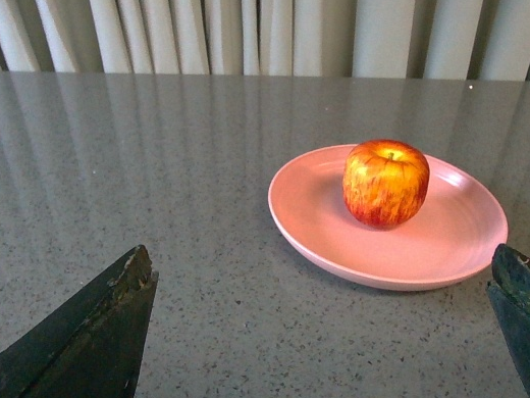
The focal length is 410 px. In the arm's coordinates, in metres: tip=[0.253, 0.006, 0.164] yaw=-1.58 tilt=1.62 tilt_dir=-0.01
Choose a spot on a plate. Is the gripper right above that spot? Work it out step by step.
Plate: pixel (431, 256)
Going straight down, the gripper lands: below the image
Gap right in the image ≈ 0.114 m
Gap up in the image ≈ 0.167 m
Image right, in the arm's axes = (cos(yaw), sin(yaw)) = (cos(-1.58), sin(-1.58)) = (-0.009, -1.000)
Image up, in the arm's axes = (-sin(yaw), cos(yaw)) = (1.000, -0.009)
Move = gap right × image right + gap up × image up = 0.114 × (-0.009, -1.000) + 0.167 × (1.000, -0.009) = (0.166, -0.116) m
Goal = tip + move = (0.253, 0.006) + (0.166, -0.116) = (0.419, -0.110) m
Distance to move = √(0.166² + (-0.116)²) = 0.203 m
Lined up (within 0.02 m)? 0.203 ≥ 0.02, so no
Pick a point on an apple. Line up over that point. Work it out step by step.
Apple: pixel (385, 182)
Going straight down, the gripper lands: below the image
Gap right in the image ≈ 0.075 m
Gap up in the image ≈ 0.187 m
Image right, in the arm's axes = (cos(yaw), sin(yaw)) = (cos(-1.58), sin(-1.58)) = (-0.009, -1.000)
Image up, in the arm's axes = (-sin(yaw), cos(yaw)) = (1.000, -0.009)
Move = gap right × image right + gap up × image up = 0.075 × (-0.009, -1.000) + 0.187 × (1.000, -0.009) = (0.186, -0.077) m
Goal = tip + move = (0.253, 0.006) + (0.186, -0.077) = (0.439, -0.071) m
Distance to move = √(0.186² + (-0.077)²) = 0.201 m
Lined up already (within 0.02 m)? 0.201 ≥ 0.02, so no
